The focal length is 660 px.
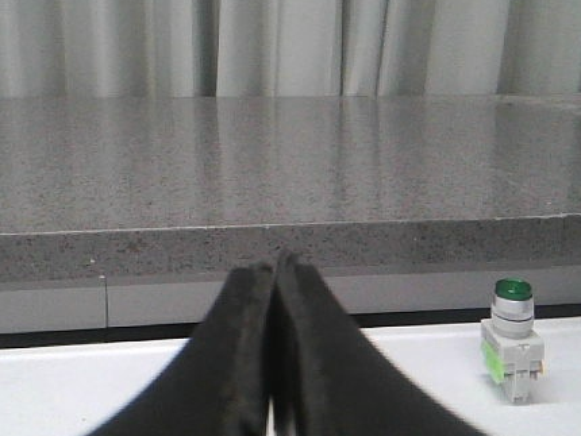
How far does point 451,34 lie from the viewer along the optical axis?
1187mm

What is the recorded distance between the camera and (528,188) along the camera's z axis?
63.1 centimetres

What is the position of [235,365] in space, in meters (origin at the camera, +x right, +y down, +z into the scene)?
(-0.007, 0.019, 0.086)

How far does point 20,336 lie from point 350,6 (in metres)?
0.798

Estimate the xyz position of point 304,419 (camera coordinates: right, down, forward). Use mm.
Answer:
(2, 23, 79)

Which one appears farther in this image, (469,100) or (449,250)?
(469,100)

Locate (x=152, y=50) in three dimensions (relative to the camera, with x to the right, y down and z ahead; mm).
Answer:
(-236, -284, 1102)

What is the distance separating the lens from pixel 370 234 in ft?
1.757

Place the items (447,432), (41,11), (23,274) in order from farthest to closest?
1. (41,11)
2. (23,274)
3. (447,432)

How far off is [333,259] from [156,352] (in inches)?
6.19

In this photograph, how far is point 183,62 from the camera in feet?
3.589

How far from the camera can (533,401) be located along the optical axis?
48.1cm

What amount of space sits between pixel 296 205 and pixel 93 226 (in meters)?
0.168

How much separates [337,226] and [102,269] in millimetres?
186

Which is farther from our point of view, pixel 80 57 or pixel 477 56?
pixel 477 56

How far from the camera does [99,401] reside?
0.469 m

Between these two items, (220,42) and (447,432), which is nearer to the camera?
(447,432)

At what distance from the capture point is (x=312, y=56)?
1114mm

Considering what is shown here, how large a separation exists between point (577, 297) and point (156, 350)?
0.363 m

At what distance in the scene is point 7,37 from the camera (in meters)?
1.047

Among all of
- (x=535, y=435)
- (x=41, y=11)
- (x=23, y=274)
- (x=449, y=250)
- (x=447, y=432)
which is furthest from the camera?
(x=41, y=11)

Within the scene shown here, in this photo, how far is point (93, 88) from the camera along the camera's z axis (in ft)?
3.605

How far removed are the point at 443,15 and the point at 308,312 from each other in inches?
46.08
